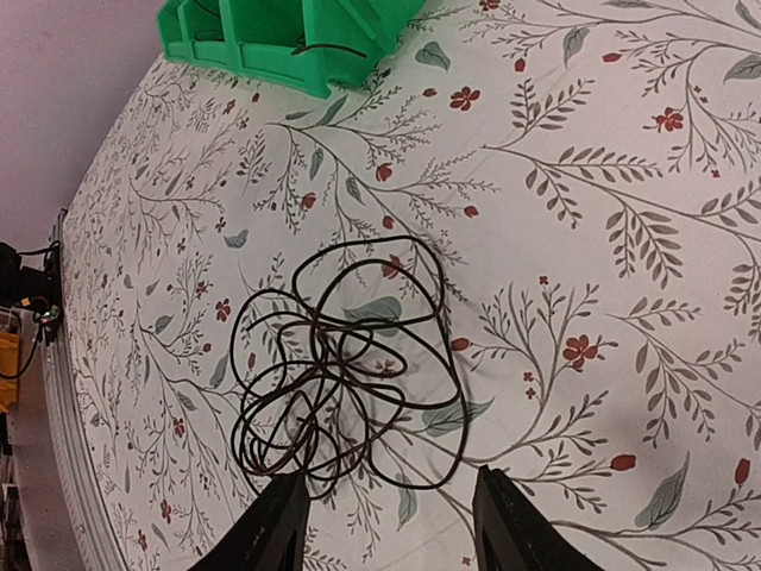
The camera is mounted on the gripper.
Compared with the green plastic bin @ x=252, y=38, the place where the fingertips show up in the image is lower.
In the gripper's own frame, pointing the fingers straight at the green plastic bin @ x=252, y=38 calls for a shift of 0.101 m to the left and 0.146 m up.
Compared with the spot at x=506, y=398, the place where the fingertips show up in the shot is lower.
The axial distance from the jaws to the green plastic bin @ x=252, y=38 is 0.258 m.
